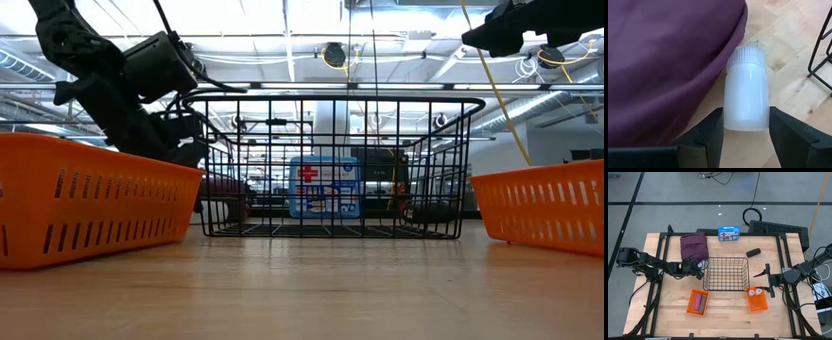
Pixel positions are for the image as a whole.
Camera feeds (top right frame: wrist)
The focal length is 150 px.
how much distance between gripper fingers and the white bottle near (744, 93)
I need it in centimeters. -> The fingertips are 1.5 centimeters from the white bottle near (744, 93).
